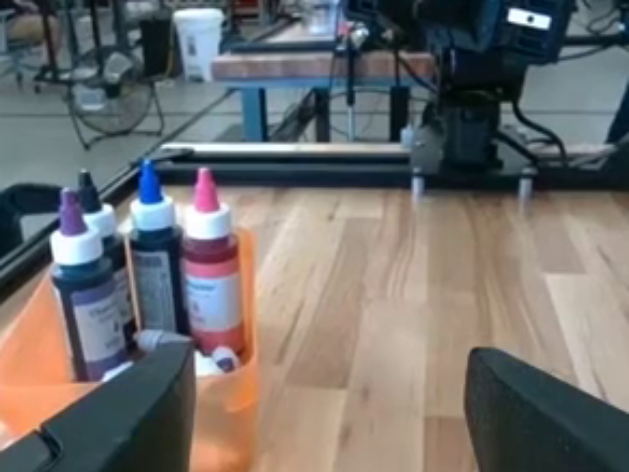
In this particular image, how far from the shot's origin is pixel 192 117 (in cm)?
378.5

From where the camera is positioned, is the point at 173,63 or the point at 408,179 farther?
the point at 173,63

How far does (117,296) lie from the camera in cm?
40.4

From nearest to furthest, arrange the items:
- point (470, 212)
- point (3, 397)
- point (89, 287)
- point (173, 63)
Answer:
point (3, 397)
point (89, 287)
point (470, 212)
point (173, 63)

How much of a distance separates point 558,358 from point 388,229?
24.3cm

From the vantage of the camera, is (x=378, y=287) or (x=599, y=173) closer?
(x=378, y=287)

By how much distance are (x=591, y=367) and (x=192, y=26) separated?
4.206 m

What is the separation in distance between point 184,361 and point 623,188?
725mm

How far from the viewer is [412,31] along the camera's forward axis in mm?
572

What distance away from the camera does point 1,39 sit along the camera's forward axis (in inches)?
157.41

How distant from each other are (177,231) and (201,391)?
0.147 m

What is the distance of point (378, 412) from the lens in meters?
0.399

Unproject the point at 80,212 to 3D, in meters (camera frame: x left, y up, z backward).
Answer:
(0.133, 0.013, -0.392)

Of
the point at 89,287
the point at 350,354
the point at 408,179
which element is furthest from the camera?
the point at 408,179

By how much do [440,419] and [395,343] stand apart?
84mm

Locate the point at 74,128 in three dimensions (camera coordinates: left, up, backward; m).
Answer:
(1.385, 0.619, -3.971)

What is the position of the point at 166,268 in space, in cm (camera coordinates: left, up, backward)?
(9.5, -2.1, -44.4)

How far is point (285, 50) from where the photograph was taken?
5.419ft

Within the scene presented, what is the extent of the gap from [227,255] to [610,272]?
318 mm

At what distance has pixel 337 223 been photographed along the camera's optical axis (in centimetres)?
68.1

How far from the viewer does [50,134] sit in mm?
3990

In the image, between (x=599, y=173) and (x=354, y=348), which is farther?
(x=599, y=173)

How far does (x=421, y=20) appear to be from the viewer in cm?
54.3
